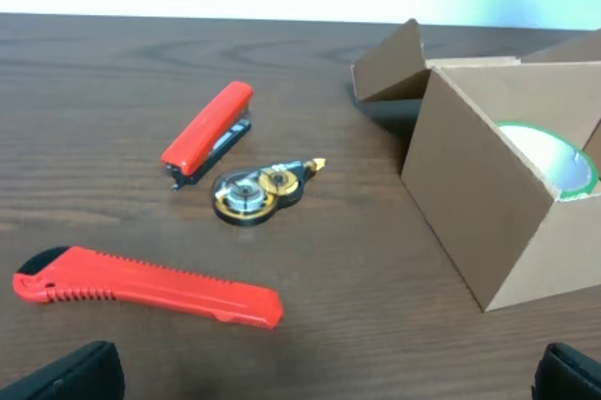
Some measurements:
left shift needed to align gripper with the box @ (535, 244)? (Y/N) N
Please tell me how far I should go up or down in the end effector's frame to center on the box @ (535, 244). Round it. Go 2 in down.
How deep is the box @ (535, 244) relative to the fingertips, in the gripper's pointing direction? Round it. Close to 5 in.
